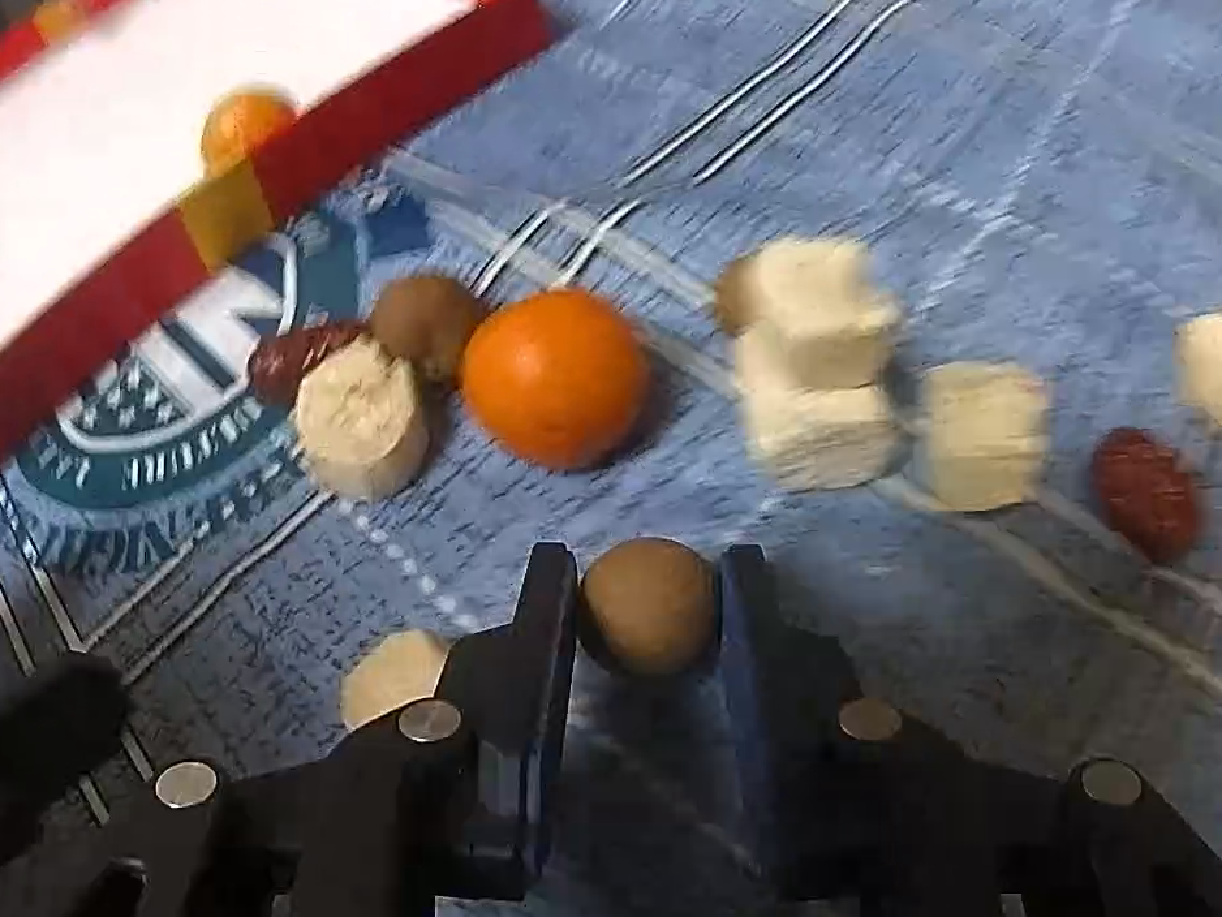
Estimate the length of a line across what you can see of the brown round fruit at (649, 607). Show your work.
Physical span ≈ 2.2 cm
Endpoints: (649, 537), (649, 679)
Apparent span = 679 - 537 = 142 px
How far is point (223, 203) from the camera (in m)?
0.197
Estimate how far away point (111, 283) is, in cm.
17.9
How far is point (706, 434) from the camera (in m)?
0.157
